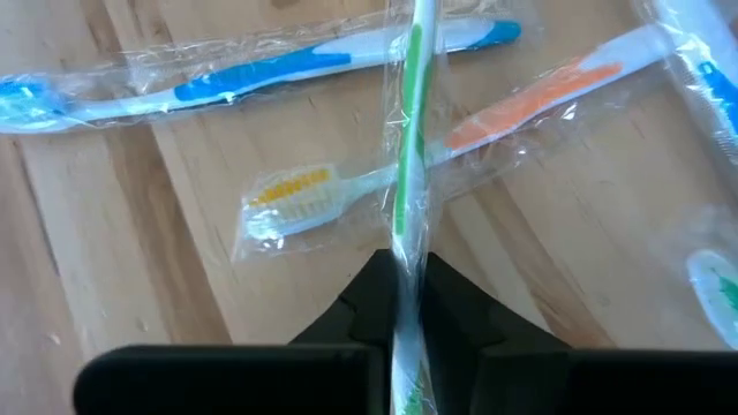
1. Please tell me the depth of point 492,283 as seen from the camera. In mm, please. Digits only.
116
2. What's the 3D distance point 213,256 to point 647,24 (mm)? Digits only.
165
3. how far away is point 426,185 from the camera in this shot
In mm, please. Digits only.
118
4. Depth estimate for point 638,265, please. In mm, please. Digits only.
116
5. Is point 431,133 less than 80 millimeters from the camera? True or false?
false
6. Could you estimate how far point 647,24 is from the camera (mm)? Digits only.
125
